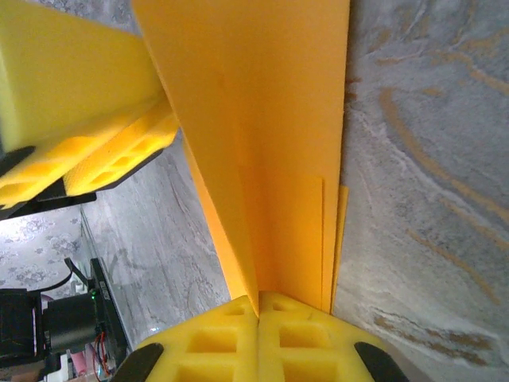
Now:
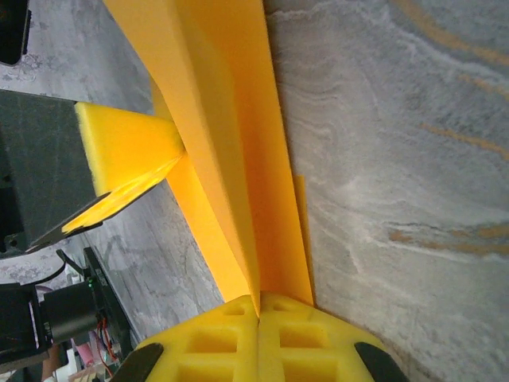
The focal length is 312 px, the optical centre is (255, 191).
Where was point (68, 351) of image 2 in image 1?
[62, 358]
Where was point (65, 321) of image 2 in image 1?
[65, 330]
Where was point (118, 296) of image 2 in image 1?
[119, 311]
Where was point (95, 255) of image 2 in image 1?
[100, 267]
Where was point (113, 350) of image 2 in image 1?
[108, 365]
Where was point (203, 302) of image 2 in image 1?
hidden
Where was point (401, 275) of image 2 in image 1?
hidden
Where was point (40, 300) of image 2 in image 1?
[43, 307]
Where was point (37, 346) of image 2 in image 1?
[35, 354]
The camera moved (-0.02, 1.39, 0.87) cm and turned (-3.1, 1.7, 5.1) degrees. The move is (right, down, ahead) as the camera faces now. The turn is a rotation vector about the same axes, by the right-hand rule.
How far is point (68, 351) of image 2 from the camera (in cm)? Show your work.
Match in image 1: (62, 358)
Lens distortion: small
With the camera's turn undone = (62, 358) rotated by (3.1, -1.7, -5.1) degrees = (70, 356)
Shift in y = 356 - 351 = 5 px, too small to triangulate
Depth ~ 121.9 cm
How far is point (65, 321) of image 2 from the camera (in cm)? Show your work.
Match in image 1: (65, 330)
Lens distortion: small
With the camera's turn undone = (65, 330) rotated by (3.1, -1.7, -5.1) degrees = (69, 329)
Shift in y = 329 - 321 = 8 px, too small to triangulate
Depth ~ 35.6 cm
